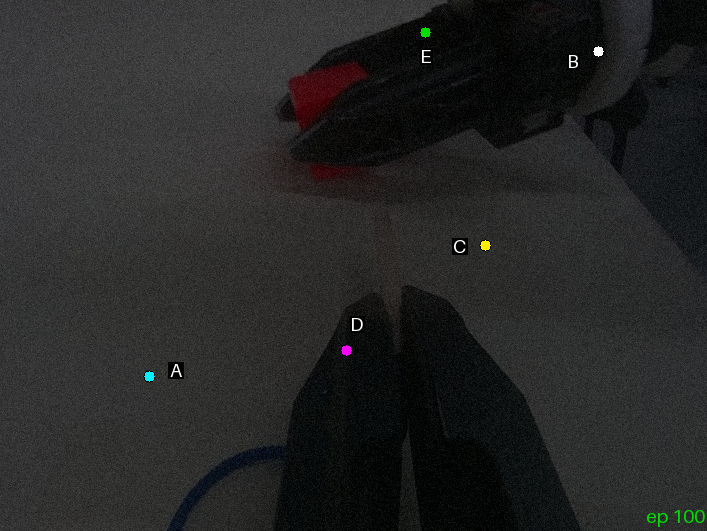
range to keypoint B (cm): 13.2
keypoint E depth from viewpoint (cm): 16.0
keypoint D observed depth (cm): 7.1
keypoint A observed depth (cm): 10.3
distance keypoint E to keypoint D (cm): 13.6
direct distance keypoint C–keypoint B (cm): 6.7
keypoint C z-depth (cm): 14.2
